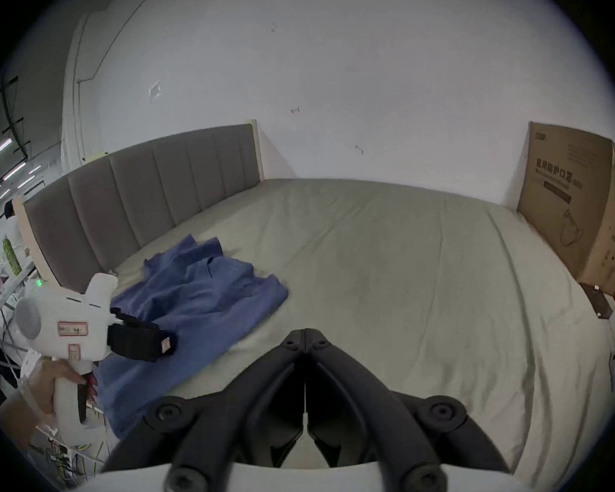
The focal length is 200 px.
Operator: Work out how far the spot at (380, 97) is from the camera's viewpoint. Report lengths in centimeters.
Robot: 71.3 centimeters
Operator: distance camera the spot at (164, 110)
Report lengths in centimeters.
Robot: 113.4 centimeters
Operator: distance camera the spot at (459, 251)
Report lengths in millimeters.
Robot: 390 millimeters
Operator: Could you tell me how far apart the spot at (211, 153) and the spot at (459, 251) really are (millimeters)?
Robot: 972 millimeters
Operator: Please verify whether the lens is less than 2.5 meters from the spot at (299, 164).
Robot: Yes
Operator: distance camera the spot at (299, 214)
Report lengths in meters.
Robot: 0.614 meters
